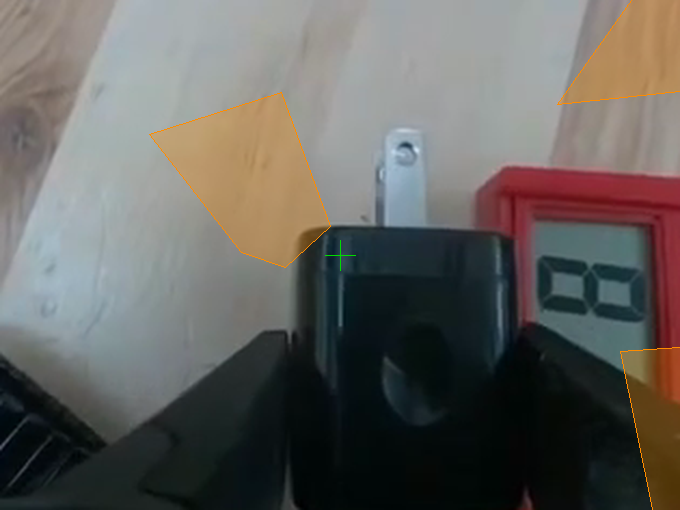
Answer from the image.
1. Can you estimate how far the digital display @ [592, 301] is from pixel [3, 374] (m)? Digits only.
0.091
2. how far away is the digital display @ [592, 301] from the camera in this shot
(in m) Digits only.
0.116
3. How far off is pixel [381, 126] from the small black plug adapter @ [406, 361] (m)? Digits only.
0.054
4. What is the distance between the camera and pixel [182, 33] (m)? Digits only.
0.130
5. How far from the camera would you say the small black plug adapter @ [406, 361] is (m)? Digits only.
0.094
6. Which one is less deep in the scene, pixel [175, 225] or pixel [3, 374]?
pixel [3, 374]
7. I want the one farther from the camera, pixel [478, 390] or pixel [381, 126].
pixel [381, 126]
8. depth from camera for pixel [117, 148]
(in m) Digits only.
0.125
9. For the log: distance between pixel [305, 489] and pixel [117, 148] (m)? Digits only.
0.069
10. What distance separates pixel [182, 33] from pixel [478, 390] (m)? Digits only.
0.084
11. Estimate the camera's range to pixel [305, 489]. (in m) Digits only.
0.093
